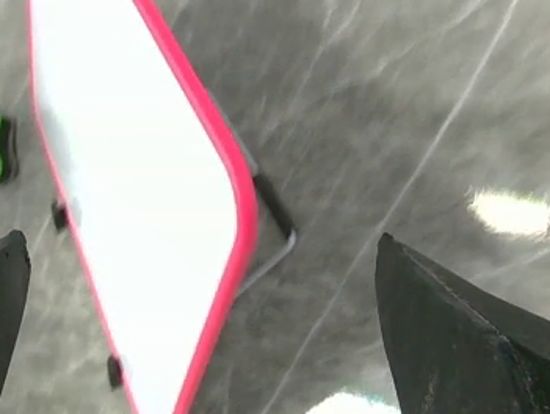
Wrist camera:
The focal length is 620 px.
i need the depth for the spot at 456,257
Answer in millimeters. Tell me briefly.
Looks like 348 mm.
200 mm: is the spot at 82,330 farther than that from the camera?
Yes
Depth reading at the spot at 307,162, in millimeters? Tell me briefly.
The spot at 307,162 sits about 411 mm away.
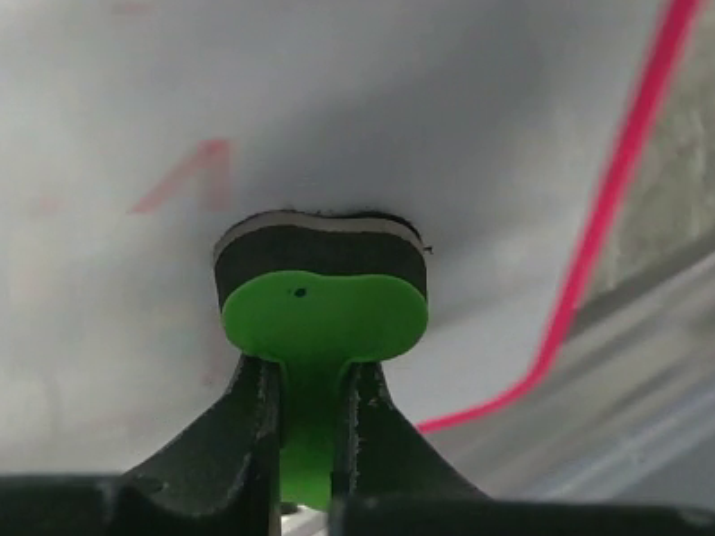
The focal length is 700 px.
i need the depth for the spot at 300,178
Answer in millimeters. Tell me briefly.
Looks like 129 mm.
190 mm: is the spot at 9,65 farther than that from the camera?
No
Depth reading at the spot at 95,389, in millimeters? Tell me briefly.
The spot at 95,389 sits about 156 mm away.
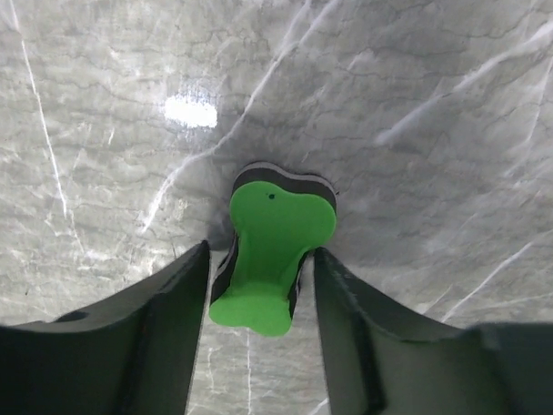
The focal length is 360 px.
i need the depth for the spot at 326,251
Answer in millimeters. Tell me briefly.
Looks like 139 mm.
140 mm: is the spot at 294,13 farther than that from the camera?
No
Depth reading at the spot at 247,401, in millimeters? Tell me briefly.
The spot at 247,401 sits about 224 mm away.
